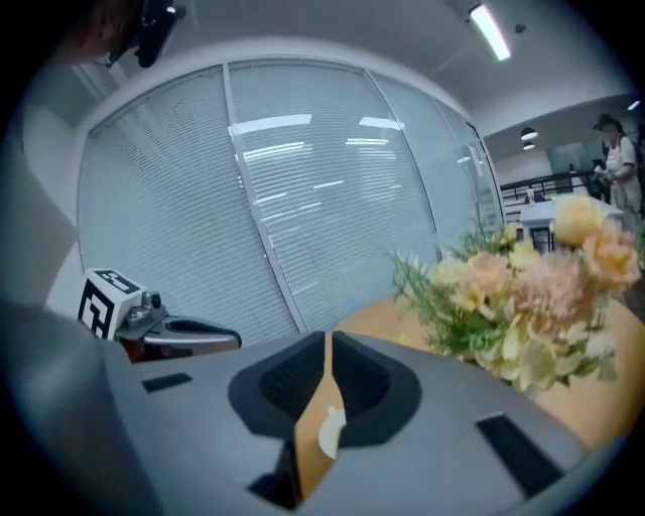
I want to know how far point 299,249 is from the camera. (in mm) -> Close to 667 millimetres.
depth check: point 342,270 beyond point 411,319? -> Yes.
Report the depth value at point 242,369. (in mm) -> Depth: 52 millimetres.
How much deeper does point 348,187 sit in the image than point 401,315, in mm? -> By about 228 millimetres.
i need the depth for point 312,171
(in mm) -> Its depth is about 674 millimetres.
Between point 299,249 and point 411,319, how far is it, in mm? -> Roughly 526 millimetres in a straight line.
